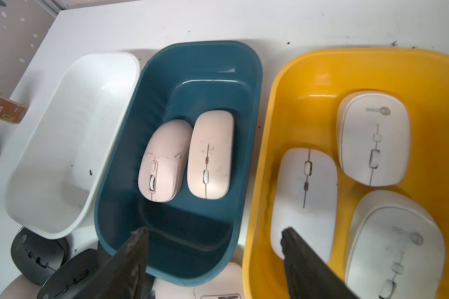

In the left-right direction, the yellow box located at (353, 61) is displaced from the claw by 14.0 cm to the right.
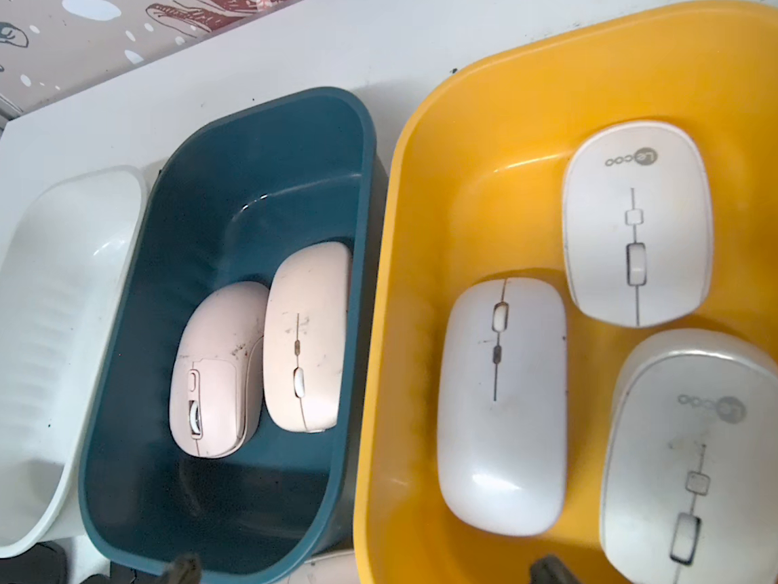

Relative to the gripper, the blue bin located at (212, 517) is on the left.
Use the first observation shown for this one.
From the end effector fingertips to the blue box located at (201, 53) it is 22.1 cm.
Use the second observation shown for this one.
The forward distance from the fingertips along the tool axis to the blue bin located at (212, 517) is 13.3 cm.
